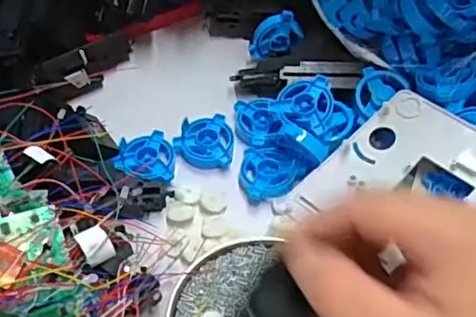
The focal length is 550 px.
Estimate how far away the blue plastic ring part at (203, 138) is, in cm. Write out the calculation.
Endpoints: (172, 141), (234, 141)
Actual size ≈ 5.5 cm
Size in the image = 234 − 172 = 62 px
Distance = focal length × actual size / size in the image = 550 × 5.5 / 62 = 48.8 cm
